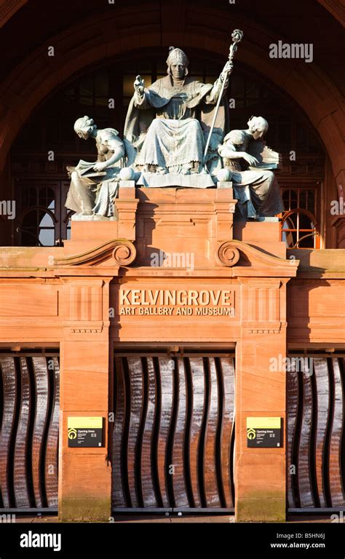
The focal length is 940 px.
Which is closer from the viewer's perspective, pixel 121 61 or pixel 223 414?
pixel 223 414

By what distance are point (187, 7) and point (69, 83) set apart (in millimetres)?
3909

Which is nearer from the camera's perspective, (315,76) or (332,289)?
(332,289)

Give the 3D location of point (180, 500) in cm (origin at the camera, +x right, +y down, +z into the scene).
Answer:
(14, 405, 1725)

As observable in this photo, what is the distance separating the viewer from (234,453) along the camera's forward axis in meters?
17.1

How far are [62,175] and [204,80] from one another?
4896 millimetres

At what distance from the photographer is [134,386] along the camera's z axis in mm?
17500

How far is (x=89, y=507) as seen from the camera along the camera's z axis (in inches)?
637

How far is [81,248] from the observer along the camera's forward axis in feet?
54.3

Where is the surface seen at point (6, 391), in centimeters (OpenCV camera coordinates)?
(-311, 211, 1764)

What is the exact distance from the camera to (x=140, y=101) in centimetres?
1786

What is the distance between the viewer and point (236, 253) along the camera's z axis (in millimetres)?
16328

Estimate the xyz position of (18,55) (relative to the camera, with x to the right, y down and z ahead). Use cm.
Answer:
(-413, -601, 2527)

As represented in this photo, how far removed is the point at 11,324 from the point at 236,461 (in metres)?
4.63

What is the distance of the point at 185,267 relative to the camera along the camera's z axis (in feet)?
54.2

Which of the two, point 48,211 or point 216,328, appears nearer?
point 216,328

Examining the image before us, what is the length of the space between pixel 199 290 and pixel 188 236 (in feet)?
3.21

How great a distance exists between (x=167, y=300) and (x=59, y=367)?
8.50ft

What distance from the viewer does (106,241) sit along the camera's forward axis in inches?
648

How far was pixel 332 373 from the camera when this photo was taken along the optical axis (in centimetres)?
1786

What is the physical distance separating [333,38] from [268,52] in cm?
197
